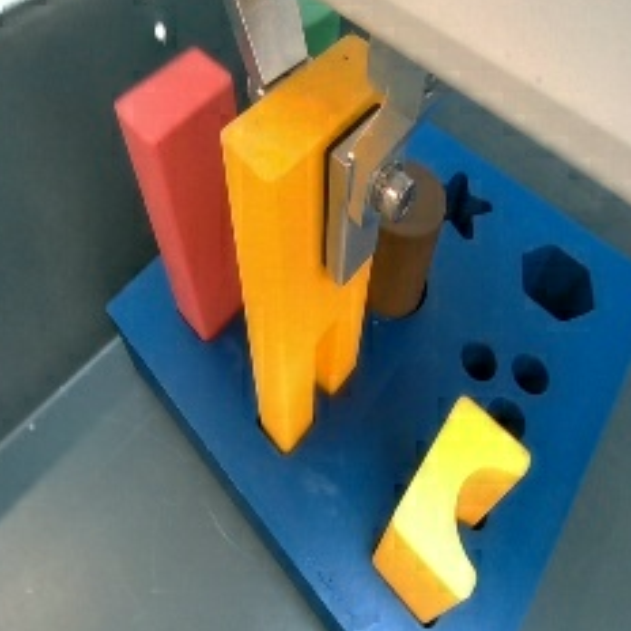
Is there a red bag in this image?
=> no
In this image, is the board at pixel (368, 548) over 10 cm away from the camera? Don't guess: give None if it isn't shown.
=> yes
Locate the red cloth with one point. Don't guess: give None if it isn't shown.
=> None
